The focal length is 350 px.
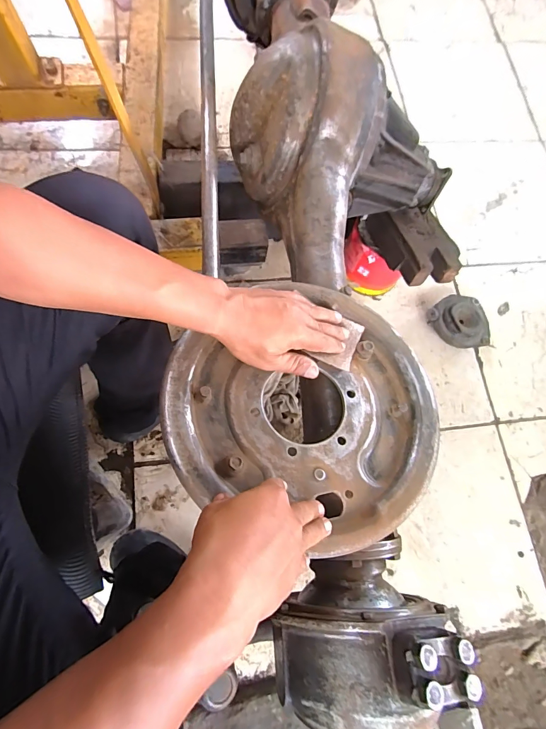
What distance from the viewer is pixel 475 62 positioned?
3.719 feet

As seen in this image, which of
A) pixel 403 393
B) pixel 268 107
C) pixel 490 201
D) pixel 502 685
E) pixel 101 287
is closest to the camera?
pixel 101 287

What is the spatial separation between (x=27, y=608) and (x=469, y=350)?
0.92 m

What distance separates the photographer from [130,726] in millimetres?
156

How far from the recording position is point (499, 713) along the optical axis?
62.3 cm

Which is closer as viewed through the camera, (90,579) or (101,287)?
(101,287)

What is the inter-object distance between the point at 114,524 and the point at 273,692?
40.0cm

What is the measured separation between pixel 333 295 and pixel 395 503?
0.25 metres

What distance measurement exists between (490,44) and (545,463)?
3.955 ft

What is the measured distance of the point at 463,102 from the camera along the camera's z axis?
3.544ft

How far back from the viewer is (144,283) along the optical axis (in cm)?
29.7

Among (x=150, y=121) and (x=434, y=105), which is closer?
(x=150, y=121)

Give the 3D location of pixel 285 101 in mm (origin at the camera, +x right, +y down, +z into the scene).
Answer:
(13, -341, 497)

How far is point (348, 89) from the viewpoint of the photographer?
483 millimetres

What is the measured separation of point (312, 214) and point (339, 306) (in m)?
0.15

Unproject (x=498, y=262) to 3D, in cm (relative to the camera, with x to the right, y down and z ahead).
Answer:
(55.8, -24.8, 95.1)

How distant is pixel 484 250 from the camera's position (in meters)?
0.96

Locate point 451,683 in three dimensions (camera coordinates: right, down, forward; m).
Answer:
(0.149, 0.270, 0.286)

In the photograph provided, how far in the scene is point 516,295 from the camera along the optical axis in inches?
36.22

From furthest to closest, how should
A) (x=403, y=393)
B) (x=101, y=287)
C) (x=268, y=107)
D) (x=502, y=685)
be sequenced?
(x=502, y=685), (x=268, y=107), (x=403, y=393), (x=101, y=287)

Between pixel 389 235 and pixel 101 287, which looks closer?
pixel 101 287

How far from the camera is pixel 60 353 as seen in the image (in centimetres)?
35.5

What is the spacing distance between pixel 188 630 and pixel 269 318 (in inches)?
10.38
